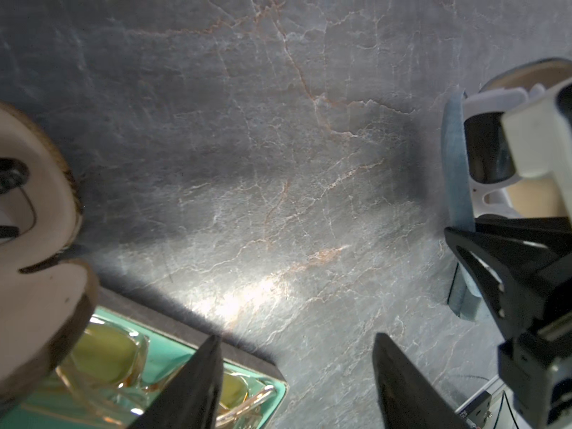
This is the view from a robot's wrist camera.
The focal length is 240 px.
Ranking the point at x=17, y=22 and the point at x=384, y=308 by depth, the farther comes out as the point at x=384, y=308.
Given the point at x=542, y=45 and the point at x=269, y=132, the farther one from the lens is the point at x=542, y=45.
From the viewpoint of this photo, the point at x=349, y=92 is 160mm away.
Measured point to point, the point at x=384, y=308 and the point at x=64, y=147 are 249mm apart.
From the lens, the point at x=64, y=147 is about 103mm away.
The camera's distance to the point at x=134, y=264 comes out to 124mm.
